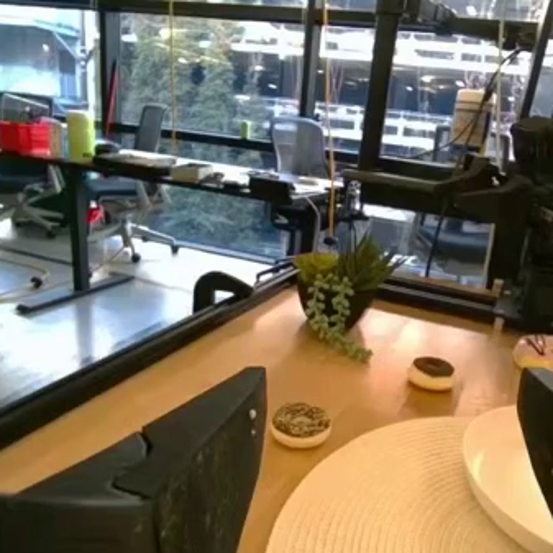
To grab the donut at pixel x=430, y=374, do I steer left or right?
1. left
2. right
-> 2
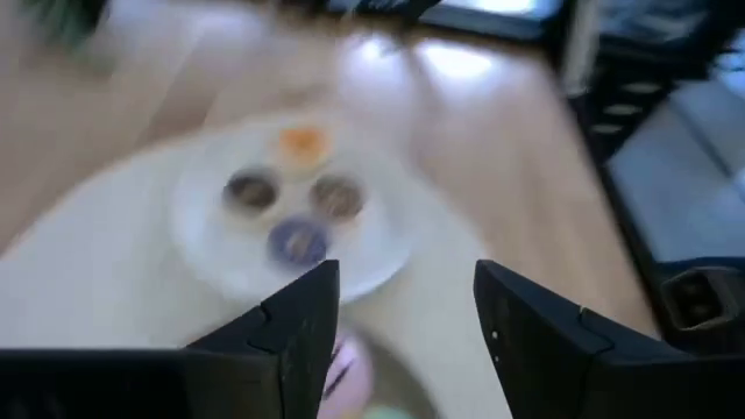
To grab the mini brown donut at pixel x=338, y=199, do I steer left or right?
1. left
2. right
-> 1
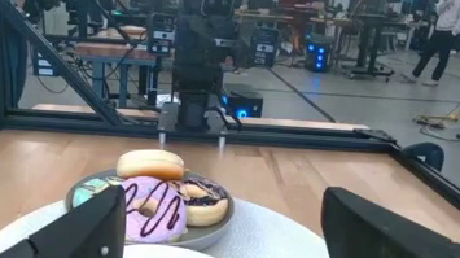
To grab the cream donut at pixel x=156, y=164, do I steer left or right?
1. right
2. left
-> 2
